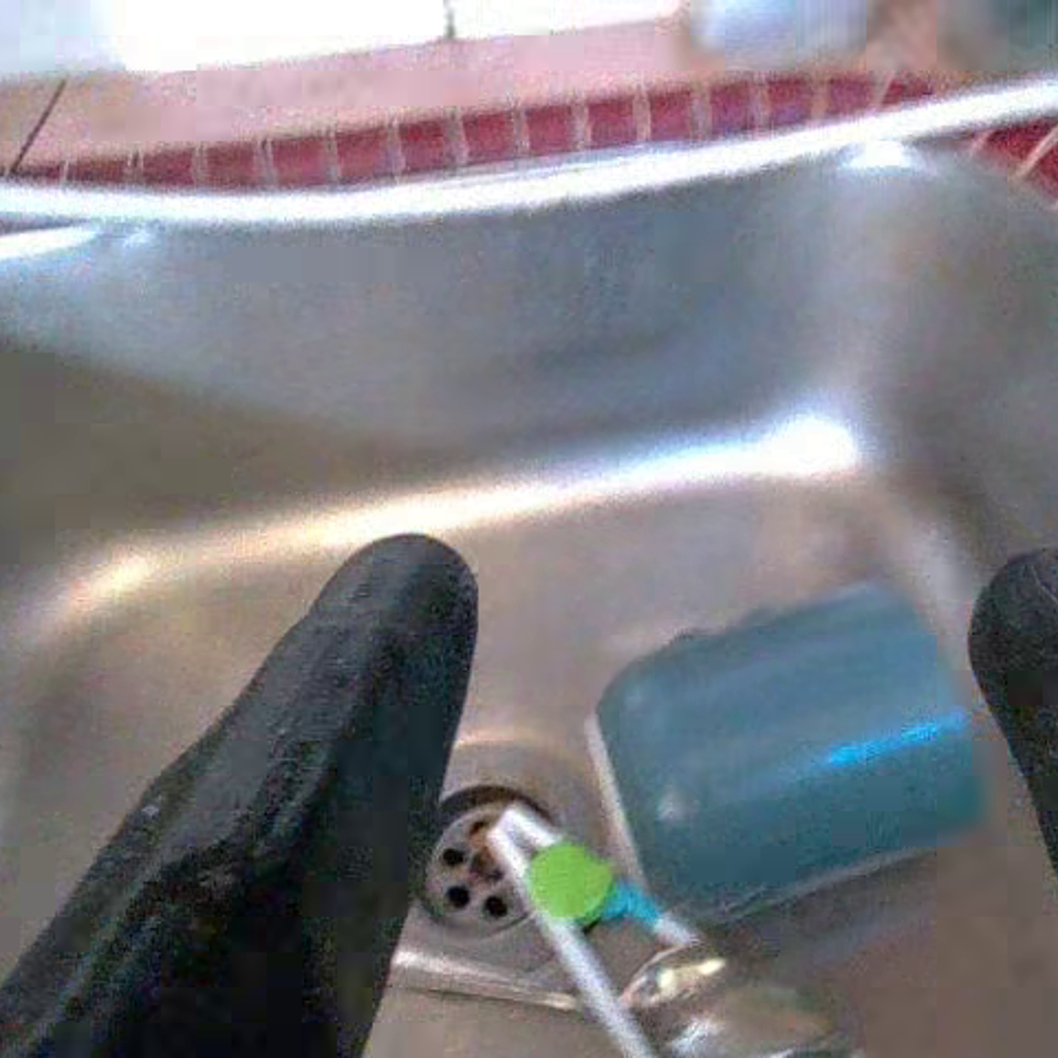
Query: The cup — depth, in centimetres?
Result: 21.7
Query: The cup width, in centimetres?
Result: 9.1
